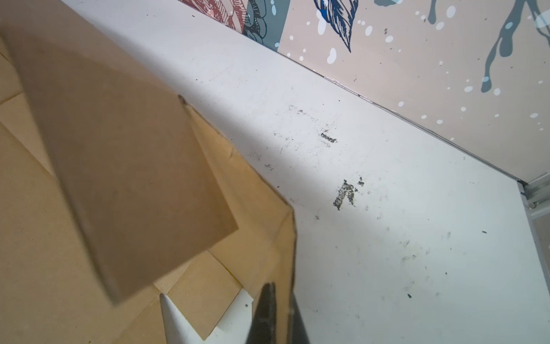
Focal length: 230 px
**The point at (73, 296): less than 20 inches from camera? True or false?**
True

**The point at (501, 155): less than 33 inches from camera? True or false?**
True

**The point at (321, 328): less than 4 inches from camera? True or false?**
False

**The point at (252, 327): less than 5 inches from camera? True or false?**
True

